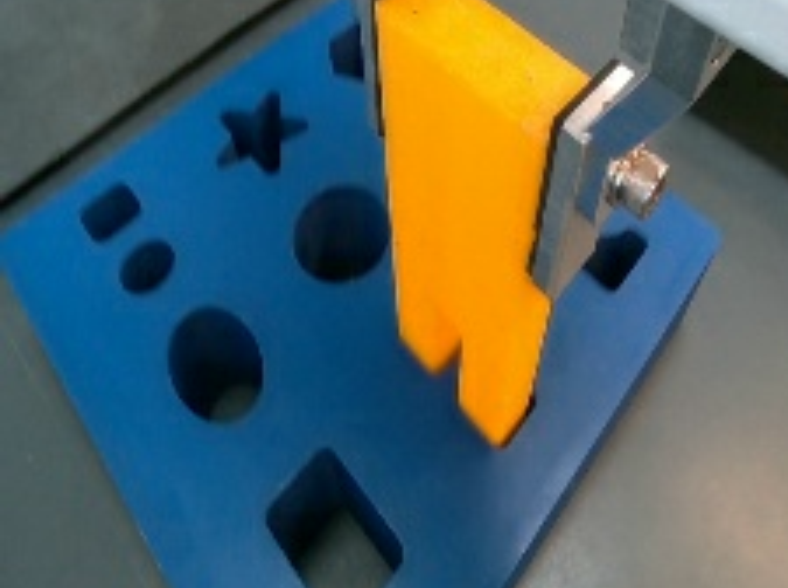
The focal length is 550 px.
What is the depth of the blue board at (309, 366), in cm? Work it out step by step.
Actual size ≈ 23.3 cm
Opposite edges: (50, 206), (550, 516)
Size in pixels = √((550 - 50)² + (516 - 206)²) = 588 px
Depth = focal length × actual size / size in pixels = 550 × 23.3 / 588 = 21.8 cm
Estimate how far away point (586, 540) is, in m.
0.230
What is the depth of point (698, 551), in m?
0.228
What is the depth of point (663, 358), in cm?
27.0
